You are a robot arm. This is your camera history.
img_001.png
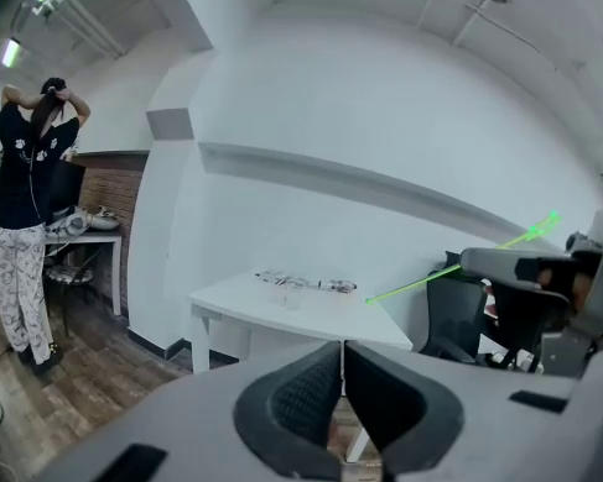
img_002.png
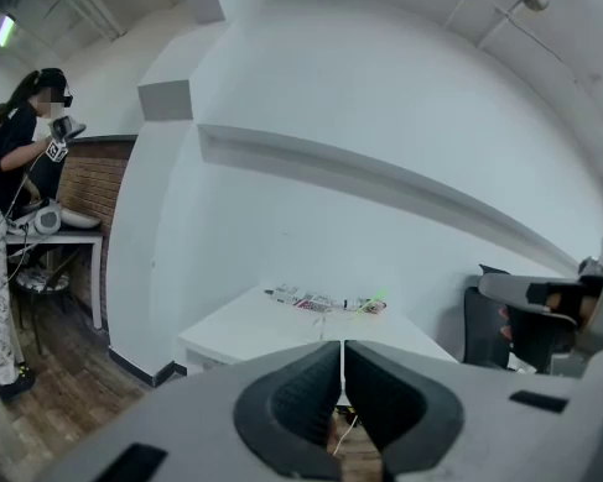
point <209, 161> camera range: 1020 mm.
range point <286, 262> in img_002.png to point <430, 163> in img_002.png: 892 mm.
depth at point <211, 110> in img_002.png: 853 mm.
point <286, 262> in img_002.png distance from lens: 965 mm.
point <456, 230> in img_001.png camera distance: 1036 mm.
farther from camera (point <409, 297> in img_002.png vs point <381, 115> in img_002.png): Point <409, 297> in img_002.png.
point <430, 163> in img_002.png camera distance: 750 mm.
